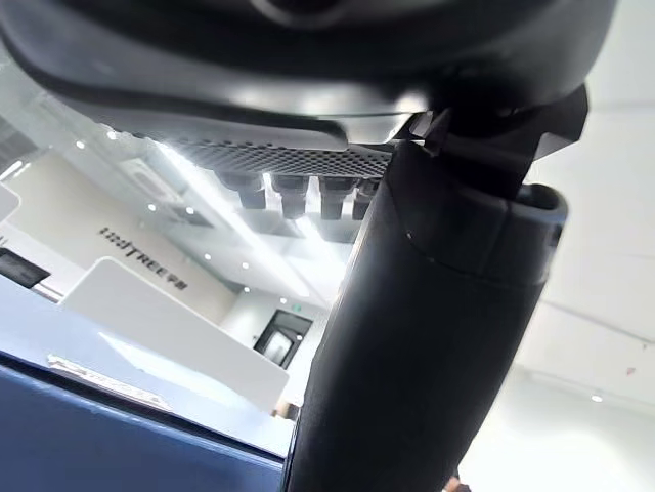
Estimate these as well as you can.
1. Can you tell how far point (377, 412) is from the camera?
55 mm
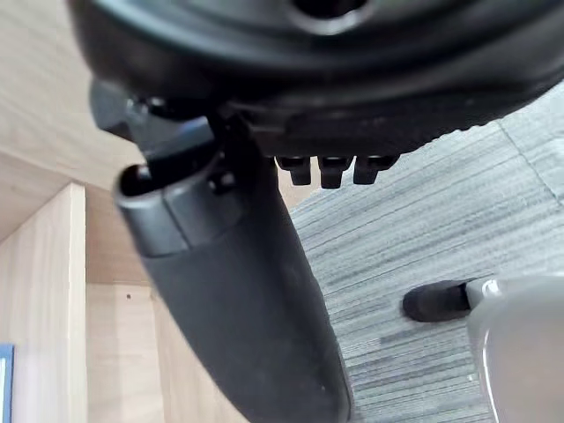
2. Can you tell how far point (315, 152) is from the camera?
71 mm
